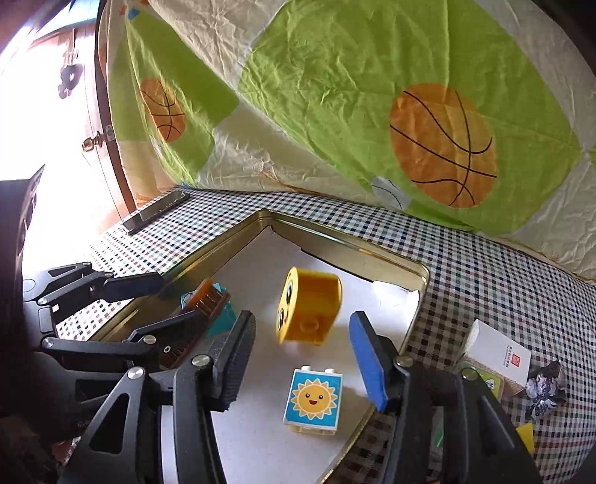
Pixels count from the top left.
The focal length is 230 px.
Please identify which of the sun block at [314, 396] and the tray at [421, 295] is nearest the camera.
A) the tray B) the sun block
B) the sun block
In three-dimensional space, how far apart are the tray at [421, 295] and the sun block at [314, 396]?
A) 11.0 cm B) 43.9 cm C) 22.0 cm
A) 11.0 cm
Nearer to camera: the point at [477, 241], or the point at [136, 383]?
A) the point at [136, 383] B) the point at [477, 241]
A) the point at [136, 383]
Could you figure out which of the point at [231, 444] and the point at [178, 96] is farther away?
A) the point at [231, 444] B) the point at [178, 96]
B) the point at [178, 96]
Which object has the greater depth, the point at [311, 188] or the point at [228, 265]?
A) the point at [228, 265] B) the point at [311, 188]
B) the point at [311, 188]
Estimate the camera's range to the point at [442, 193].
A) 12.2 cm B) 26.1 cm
B) 26.1 cm
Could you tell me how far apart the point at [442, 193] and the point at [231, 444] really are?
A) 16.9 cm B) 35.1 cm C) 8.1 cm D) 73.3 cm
B) 35.1 cm
